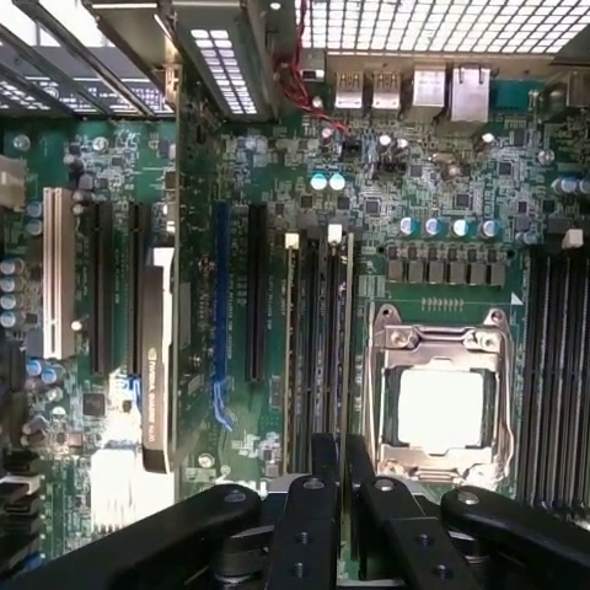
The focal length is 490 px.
1. x, y, z in cm of the CPU socket relative to the camera (x right, y up, z forward)?
(7.0, -6.4, 24.8)
